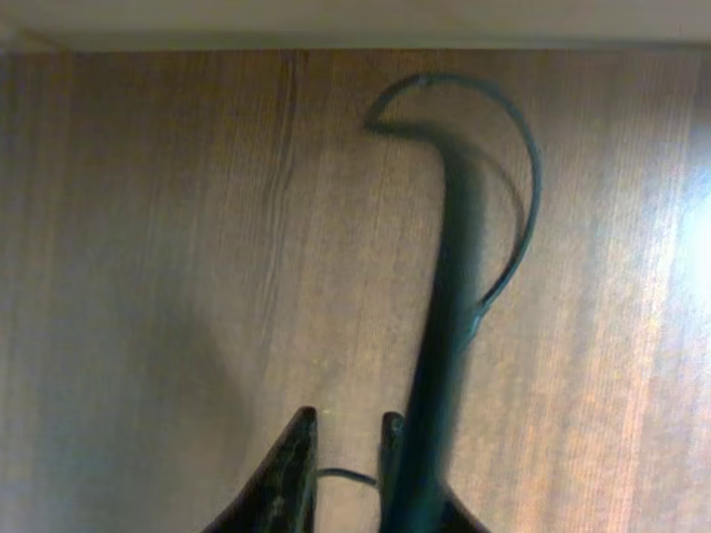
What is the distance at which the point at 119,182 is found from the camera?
491 millimetres

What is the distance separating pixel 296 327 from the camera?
16.41 inches

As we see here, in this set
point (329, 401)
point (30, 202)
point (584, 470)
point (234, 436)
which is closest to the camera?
point (584, 470)

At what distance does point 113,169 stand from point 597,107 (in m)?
0.450

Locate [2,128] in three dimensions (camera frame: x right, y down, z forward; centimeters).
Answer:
(-41.2, -16.2, 55.3)

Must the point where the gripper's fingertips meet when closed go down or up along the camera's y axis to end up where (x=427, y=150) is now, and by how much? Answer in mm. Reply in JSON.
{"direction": "up", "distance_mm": 126}

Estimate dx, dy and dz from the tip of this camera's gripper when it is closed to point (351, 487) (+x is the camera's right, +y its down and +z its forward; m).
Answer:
(-0.002, 0.149, 0.303)

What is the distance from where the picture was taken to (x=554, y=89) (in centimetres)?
34.9

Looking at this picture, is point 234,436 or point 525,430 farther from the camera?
point 234,436

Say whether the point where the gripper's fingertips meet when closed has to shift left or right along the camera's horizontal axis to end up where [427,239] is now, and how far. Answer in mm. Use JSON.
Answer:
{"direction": "right", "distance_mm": 57}

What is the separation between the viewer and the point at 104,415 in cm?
49.2

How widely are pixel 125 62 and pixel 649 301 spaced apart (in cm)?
52.4

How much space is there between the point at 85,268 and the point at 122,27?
244 millimetres

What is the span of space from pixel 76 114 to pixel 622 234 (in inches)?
21.23

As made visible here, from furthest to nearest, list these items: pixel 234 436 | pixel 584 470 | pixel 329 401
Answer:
pixel 234 436
pixel 329 401
pixel 584 470

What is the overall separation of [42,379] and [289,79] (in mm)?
420

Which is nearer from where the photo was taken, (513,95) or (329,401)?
(513,95)

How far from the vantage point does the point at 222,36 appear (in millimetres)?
427

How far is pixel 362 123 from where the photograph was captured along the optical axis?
39.9cm

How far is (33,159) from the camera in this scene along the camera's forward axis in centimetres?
53.5

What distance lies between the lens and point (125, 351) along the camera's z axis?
48.4cm

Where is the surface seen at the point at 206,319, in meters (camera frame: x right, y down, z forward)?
(-0.139, 0.049, 0.450)

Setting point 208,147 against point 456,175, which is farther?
point 208,147

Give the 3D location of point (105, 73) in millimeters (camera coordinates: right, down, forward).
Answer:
(-263, -204, 500)

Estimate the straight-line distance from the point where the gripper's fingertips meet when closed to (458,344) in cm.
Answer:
28.7

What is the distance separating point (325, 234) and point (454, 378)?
157mm

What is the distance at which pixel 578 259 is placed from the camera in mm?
342
